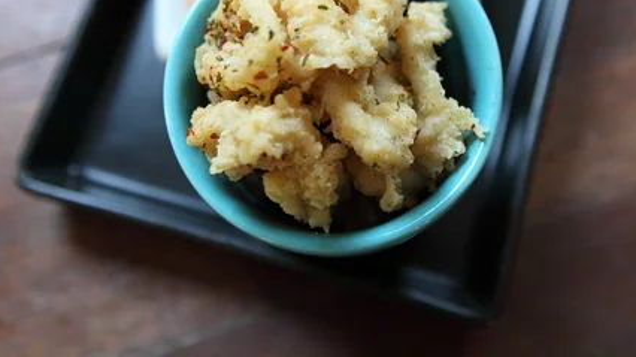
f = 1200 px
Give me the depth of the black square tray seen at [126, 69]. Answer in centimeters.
51.5 cm

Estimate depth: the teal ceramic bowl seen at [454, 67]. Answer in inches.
16.5 in

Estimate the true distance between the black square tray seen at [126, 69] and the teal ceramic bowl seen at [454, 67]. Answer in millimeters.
163 mm

